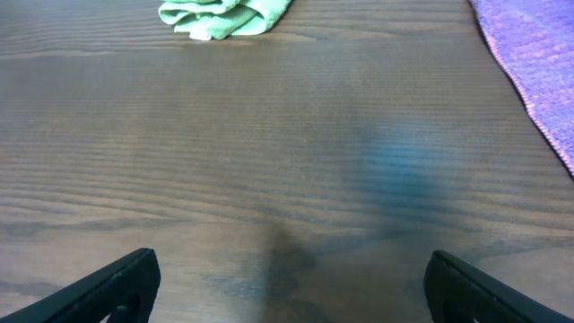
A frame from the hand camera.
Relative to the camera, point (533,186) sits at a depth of 7.0 in.
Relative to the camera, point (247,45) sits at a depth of 11.3 in.
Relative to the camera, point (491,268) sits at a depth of 6.3 in.
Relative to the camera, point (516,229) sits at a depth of 6.6 in.
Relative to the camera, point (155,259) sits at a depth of 3.8 in.
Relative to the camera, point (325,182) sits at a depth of 7.9 in.
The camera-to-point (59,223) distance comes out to 8.5 in.
